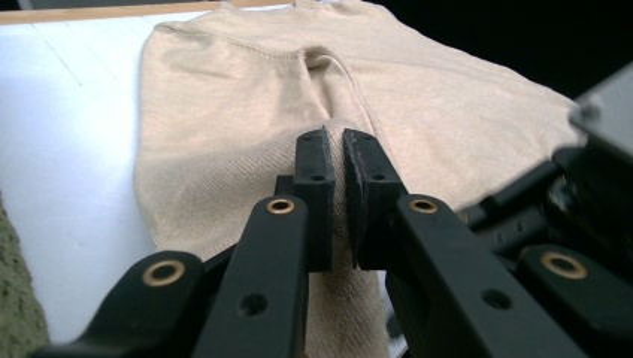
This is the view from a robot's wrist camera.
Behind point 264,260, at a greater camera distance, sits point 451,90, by 365 millimeters.
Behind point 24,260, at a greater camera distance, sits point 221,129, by 115 millimeters.
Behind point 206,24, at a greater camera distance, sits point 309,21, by 91 millimeters.
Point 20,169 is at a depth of 220 millimeters.
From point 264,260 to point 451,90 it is 431 millimeters.
